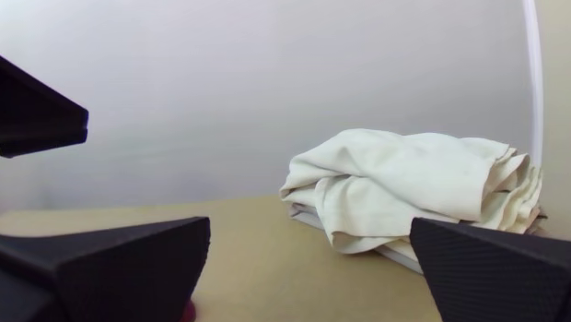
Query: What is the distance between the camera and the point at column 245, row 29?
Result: 58.7 cm
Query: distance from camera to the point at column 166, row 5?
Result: 57.9 cm
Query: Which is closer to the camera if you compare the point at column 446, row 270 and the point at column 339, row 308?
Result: the point at column 446, row 270
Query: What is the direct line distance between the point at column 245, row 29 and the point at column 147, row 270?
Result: 59.3 cm
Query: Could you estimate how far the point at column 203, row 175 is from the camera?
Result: 67.6 cm
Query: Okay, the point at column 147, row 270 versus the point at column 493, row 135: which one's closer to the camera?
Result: the point at column 147, row 270
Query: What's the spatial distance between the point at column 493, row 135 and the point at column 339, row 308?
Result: 57.7 cm
